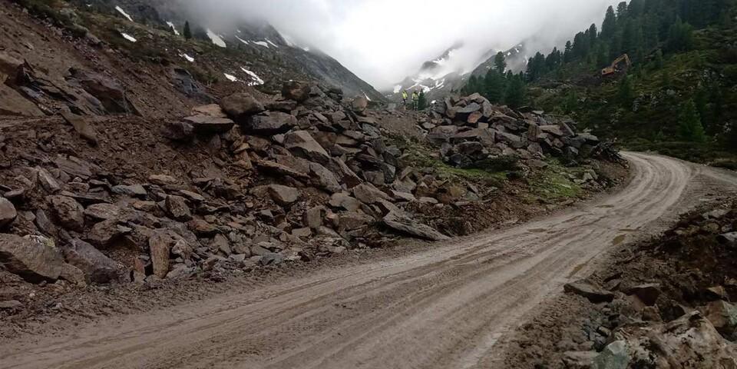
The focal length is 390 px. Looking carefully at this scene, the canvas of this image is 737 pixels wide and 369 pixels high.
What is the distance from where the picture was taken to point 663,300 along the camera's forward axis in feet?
24.3

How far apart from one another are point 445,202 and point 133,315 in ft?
50.3

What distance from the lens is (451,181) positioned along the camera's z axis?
75.5 feet

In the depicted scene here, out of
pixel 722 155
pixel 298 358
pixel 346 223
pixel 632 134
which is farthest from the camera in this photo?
pixel 632 134

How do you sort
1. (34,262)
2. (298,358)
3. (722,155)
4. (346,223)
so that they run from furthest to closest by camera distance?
(722,155) → (346,223) → (34,262) → (298,358)

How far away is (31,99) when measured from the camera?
14.7 metres

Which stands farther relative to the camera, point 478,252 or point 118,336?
point 478,252

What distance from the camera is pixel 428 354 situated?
592cm

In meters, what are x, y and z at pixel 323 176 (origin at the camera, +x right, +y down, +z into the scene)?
(-2.00, -0.36, 17.55)

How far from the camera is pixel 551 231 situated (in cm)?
1612

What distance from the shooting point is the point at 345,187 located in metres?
18.5

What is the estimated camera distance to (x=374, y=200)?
57.9 feet

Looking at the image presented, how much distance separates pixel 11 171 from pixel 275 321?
27.0ft

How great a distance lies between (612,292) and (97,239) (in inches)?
464

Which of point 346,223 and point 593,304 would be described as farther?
point 346,223

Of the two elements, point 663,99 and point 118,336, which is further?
point 663,99

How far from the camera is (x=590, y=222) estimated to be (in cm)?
1759

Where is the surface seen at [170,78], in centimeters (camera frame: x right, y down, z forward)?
(-1389, -747, 2764)

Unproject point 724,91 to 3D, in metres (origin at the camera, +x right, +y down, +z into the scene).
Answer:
(60.32, -15.68, 66.69)

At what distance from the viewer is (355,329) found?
671 centimetres

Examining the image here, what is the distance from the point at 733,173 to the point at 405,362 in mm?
36152

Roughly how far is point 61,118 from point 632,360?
17.1 m

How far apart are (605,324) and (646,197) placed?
66.4 ft
